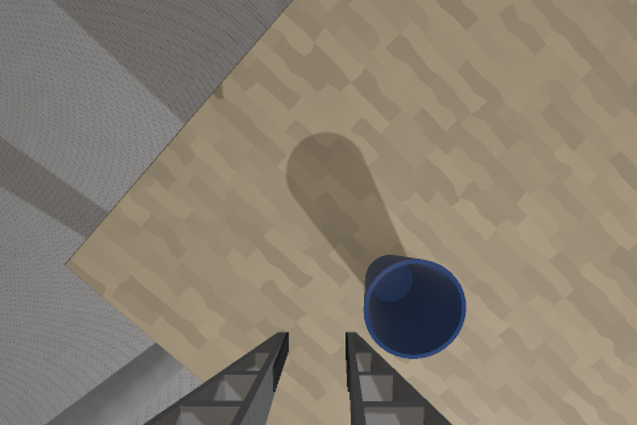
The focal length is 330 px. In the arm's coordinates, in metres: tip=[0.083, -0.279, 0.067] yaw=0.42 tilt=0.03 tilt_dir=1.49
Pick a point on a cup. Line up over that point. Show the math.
Cup: pixel (412, 306)
Going straight down, the gripper lands at: (325, 276)
Gap right in the picture ~ 0.079 m
Gap up in the picture ~ -0.022 m
Picture right, in the arm's axes = (cos(yaw), sin(yaw)) = (cos(0.42), sin(0.42)) = (0.913, 0.408)
Picture up, in the arm's axes = (-sin(yaw), cos(yaw)) = (-0.408, 0.913)
Move = gap right * picture right + gap up * picture up = 0.079 * (0.913, 0.408) + (-0.022) * (-0.408, 0.913) = (0.081, 0.012) m
Target = tip + move = (0.083, -0.279) + (0.081, 0.012) = (0.164, -0.267) m
Distance to move = sqrt(0.081**2 + 0.012**2) = 0.082 m
Already lined up (within 0.02 m)? 0.082 >= 0.02, so no
